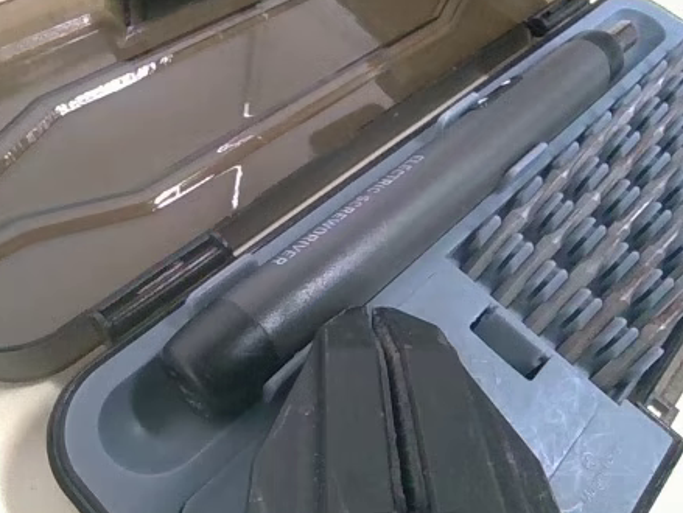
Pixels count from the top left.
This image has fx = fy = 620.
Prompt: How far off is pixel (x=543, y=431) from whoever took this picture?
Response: Approx. 10.0 cm.

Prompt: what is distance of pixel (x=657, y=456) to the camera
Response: Approx. 10.2 cm.

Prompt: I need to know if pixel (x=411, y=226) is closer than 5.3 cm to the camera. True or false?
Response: False.

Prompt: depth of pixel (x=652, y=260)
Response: Approx. 12.5 cm.

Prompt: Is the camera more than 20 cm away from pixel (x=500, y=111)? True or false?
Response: False.

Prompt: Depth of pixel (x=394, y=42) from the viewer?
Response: Approx. 17.2 cm.

